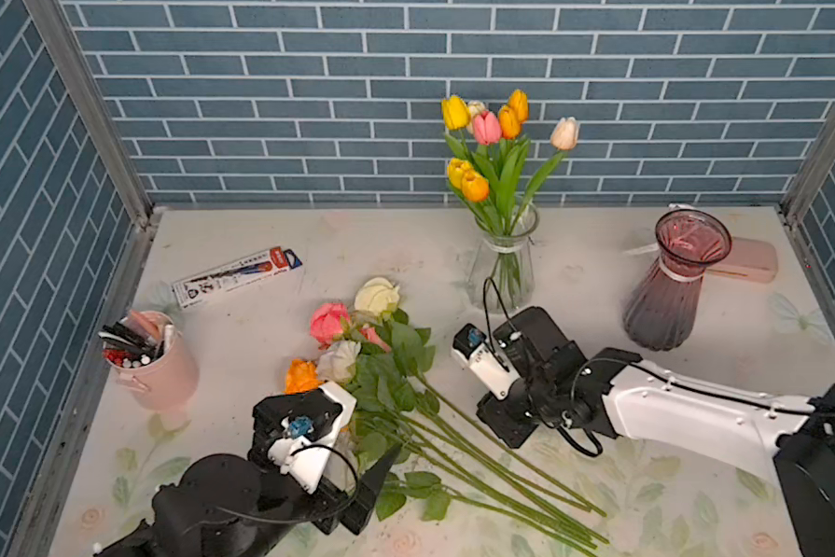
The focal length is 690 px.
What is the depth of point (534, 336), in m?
0.715
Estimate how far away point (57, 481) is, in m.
0.936
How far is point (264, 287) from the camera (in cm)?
112.3
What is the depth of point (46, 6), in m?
0.947
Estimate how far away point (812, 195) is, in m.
1.230
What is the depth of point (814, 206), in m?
1.238
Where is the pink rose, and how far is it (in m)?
(326, 323), 1.001 m
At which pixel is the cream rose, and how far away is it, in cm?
(375, 293), 106.0 cm
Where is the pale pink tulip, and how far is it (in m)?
(564, 137), 0.935 m
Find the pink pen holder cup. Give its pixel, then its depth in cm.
(156, 359), 89.5 cm
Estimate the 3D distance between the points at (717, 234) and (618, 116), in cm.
29.4
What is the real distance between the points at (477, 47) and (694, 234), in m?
0.416
